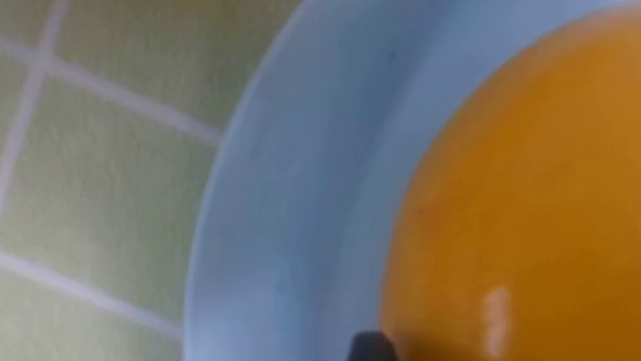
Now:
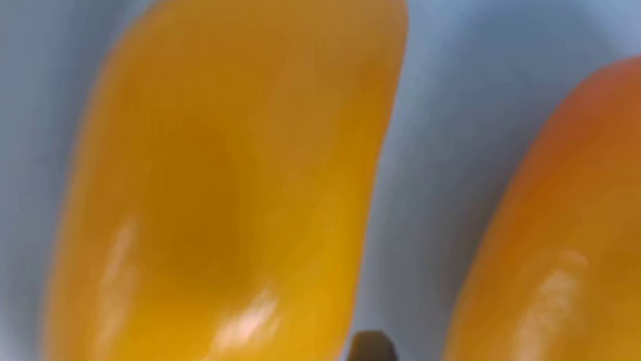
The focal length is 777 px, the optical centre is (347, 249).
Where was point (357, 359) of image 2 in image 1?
on the gripper
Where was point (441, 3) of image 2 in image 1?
out of view
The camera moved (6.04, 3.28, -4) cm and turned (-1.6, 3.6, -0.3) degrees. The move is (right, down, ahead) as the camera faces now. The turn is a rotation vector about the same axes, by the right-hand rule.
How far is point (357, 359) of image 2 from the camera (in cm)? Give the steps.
Same point in image 1: it moves with the camera, so can't triangulate
Depth by eye ≈ 11.0 cm
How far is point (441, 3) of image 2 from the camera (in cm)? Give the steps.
Same point in image 1: out of view, so can't triangulate
Depth by eye ≈ 20.4 cm
